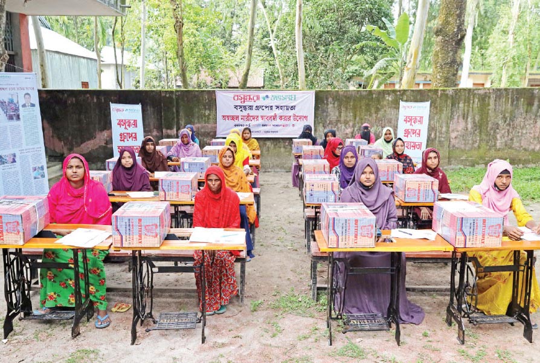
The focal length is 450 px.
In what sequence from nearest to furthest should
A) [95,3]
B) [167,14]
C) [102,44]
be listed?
[95,3]
[167,14]
[102,44]

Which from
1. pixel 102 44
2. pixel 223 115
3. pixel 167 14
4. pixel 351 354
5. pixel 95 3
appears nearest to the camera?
pixel 351 354

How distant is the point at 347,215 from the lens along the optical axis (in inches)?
139

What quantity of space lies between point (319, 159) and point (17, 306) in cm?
537

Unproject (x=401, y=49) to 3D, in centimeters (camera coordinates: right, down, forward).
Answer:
(402, -402, 1380)

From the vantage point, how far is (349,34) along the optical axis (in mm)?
18594

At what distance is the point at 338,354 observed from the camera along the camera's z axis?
364cm

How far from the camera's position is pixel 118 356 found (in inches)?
143

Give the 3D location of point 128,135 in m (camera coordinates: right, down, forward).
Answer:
(-3.42, -1.12, 10.98)

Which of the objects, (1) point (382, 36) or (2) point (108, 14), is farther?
(1) point (382, 36)

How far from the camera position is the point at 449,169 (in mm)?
11938

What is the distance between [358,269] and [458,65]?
10.3 metres

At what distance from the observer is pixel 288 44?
19.9m

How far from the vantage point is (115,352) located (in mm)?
3674

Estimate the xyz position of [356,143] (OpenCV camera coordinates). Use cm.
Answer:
(185, -82, 973)

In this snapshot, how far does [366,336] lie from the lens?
392 cm

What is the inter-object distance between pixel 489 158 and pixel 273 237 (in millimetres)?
7893

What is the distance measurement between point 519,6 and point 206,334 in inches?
1212

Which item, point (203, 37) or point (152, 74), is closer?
point (203, 37)

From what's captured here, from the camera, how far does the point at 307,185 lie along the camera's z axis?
18.6 ft

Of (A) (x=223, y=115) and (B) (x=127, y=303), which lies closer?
(B) (x=127, y=303)

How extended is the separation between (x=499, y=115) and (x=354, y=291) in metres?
9.60

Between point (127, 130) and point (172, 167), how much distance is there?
285 centimetres
